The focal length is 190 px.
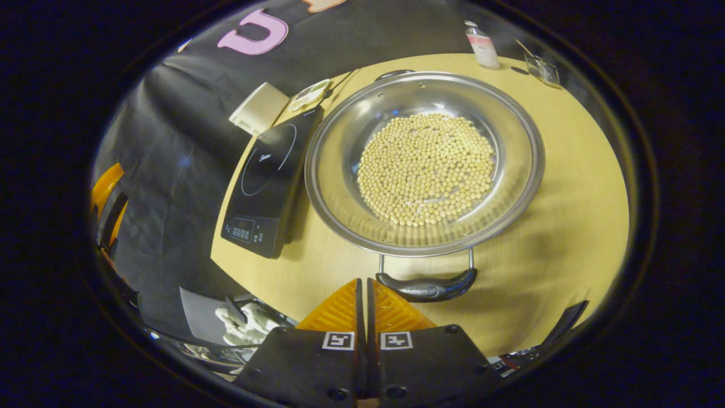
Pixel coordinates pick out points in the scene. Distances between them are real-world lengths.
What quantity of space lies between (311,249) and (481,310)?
0.837 ft

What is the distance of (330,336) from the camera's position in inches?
2.39

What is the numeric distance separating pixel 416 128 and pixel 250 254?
1.467 ft

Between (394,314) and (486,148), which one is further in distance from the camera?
(486,148)

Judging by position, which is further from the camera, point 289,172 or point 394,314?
point 289,172

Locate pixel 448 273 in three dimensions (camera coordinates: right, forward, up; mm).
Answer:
(94, 172, -81)

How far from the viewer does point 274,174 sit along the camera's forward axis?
0.30 metres

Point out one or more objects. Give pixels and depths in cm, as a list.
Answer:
- induction cooktop (266, 181): 31.0 cm
- pot (425, 164): 21.3 cm

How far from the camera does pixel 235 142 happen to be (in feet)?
2.25

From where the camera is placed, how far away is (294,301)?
0.26 m

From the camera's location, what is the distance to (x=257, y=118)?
1.604 feet

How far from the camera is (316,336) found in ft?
0.20

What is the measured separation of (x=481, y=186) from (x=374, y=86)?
0.21 meters

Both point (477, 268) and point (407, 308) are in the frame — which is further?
point (477, 268)

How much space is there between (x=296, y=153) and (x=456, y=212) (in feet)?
0.90

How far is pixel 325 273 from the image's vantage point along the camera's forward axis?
24.8 centimetres

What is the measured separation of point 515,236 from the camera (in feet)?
0.47

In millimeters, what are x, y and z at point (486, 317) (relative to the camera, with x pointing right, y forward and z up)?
(134, 126, -134)
